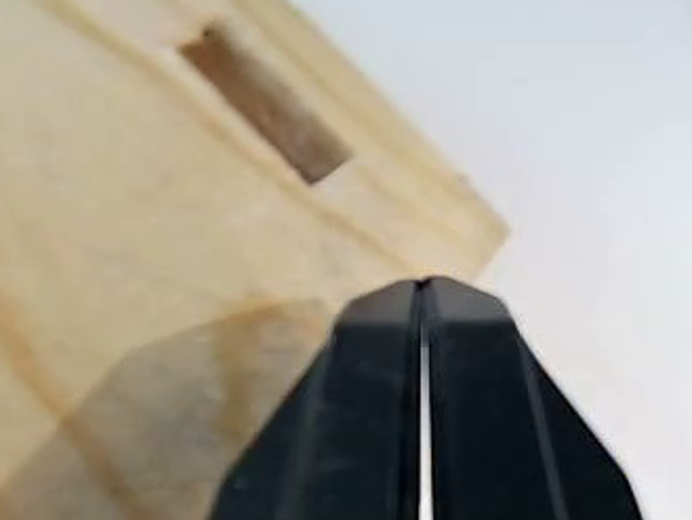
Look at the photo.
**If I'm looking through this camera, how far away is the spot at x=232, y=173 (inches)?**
It's about 4.8 in away.

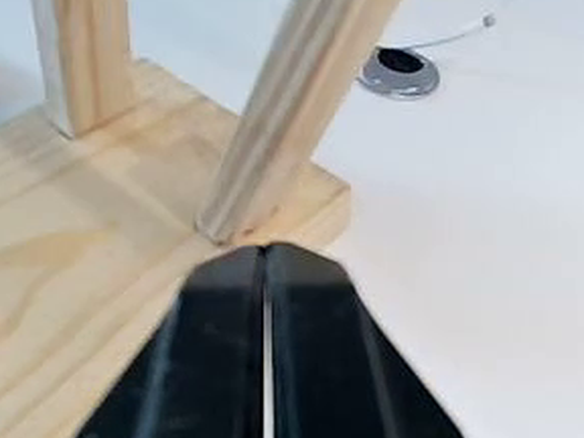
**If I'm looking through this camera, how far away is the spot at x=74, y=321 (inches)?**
It's about 7.9 in away.

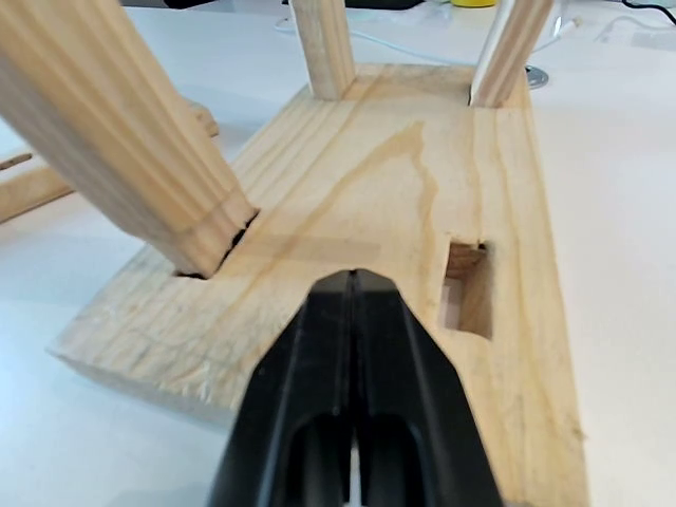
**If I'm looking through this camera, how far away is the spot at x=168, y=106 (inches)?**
It's about 3.5 in away.

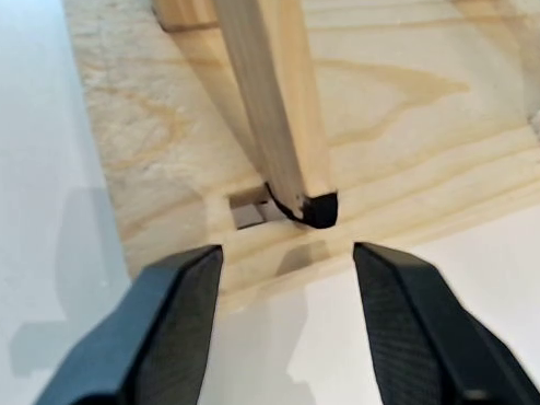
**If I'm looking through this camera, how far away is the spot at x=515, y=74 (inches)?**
It's about 6.4 in away.

